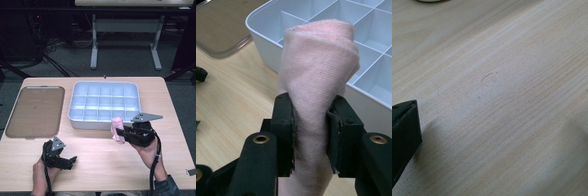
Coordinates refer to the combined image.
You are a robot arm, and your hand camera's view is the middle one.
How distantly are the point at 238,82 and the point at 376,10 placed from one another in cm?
23.4

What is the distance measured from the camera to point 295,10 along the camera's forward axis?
0.341 meters

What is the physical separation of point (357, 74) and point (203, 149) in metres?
0.229

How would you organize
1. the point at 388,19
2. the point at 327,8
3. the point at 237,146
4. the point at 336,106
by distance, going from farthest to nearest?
the point at 327,8, the point at 388,19, the point at 237,146, the point at 336,106

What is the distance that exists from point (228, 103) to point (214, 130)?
47 mm

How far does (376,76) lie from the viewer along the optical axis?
0.816 ft

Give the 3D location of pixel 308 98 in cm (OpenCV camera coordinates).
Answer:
(0.6, 0.0, 8.5)

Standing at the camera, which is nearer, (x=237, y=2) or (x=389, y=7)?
(x=389, y=7)

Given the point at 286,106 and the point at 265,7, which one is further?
the point at 265,7

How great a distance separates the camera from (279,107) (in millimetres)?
84

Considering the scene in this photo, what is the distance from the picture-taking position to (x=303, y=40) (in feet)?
0.270

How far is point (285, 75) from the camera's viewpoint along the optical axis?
94 millimetres

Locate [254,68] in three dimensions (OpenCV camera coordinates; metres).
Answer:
(-0.066, -0.049, 0.328)

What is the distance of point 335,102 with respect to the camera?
0.293 feet

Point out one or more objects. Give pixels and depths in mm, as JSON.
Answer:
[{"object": "box", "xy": [389, 120], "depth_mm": 168}, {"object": "pink cloth", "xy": [317, 74], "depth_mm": 82}]

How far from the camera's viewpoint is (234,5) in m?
0.466

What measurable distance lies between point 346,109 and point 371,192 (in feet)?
0.102

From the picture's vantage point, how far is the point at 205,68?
13.69 inches
